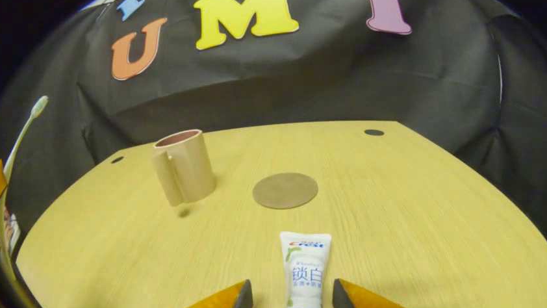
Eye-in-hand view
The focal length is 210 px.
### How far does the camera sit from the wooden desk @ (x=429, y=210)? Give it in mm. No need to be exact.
approx. 190 mm

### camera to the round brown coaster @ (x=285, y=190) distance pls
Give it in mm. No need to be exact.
approx. 278 mm

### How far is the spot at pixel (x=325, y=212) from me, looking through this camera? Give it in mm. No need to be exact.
approx. 222 mm

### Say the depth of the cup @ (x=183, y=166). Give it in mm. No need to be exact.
approx. 259 mm

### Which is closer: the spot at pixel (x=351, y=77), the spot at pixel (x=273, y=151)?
the spot at pixel (x=273, y=151)

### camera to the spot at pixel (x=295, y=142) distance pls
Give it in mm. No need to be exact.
approx. 470 mm

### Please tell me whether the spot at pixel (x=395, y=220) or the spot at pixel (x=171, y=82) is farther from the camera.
the spot at pixel (x=171, y=82)

